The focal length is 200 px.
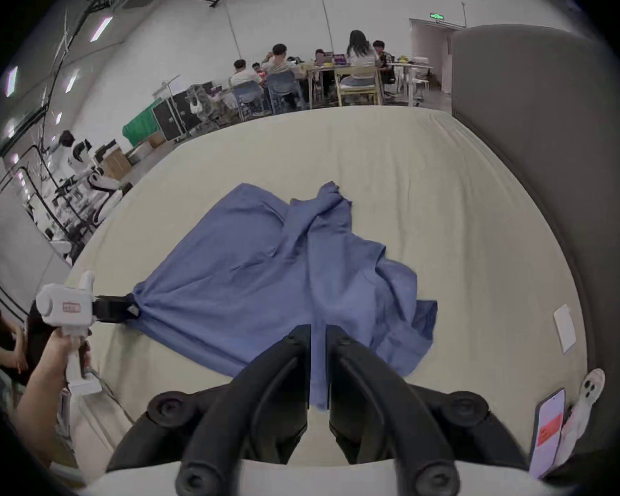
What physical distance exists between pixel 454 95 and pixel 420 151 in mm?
684

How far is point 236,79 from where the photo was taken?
233.8 cm

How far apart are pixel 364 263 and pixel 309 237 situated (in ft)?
0.33

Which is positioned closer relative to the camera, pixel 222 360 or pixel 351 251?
pixel 222 360

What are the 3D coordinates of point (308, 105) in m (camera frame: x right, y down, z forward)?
(-0.052, -2.452, 2.875)

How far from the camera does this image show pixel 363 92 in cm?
201.7

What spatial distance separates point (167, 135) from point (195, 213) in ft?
18.51

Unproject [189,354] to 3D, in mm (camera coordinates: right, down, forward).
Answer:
(-180, 159, 236)

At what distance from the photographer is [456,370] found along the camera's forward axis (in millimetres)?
171

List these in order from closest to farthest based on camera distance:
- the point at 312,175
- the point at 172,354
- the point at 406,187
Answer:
the point at 172,354
the point at 406,187
the point at 312,175

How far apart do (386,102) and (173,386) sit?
407.4cm

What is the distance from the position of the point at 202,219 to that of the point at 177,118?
543.2 cm

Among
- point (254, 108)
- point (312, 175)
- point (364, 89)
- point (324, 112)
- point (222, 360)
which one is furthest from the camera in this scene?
point (254, 108)

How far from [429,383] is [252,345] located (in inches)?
8.28

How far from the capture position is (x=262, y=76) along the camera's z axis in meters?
2.46

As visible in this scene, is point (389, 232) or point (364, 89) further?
point (364, 89)

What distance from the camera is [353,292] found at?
196 mm

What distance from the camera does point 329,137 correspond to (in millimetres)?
636

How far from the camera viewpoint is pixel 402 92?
9.840ft

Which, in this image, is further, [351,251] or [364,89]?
[364,89]

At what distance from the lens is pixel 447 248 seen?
0.28 m

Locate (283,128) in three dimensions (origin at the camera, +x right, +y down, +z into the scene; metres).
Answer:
(-0.126, -0.550, 0.814)

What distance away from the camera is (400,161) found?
0.46 metres
